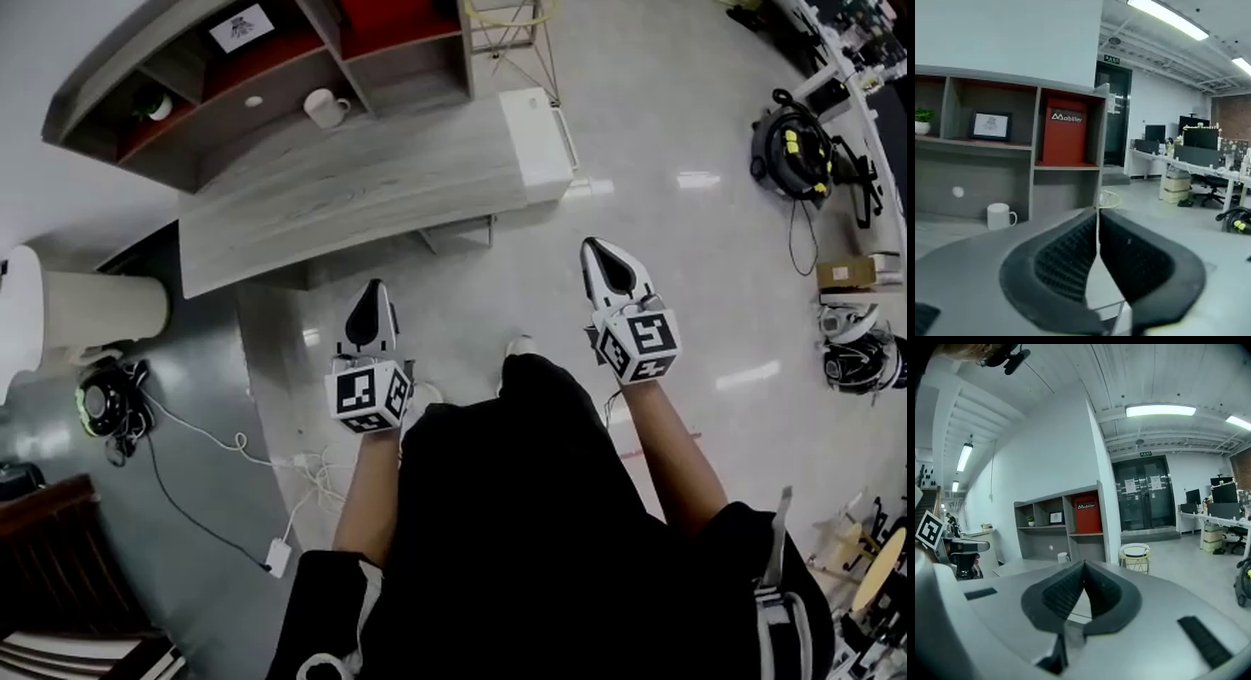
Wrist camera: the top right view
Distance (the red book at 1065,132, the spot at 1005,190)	1.2 ft.
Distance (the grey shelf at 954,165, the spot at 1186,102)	17.1 ft.
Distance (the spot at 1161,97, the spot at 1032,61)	13.6 ft.
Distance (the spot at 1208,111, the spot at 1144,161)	9.9 ft.
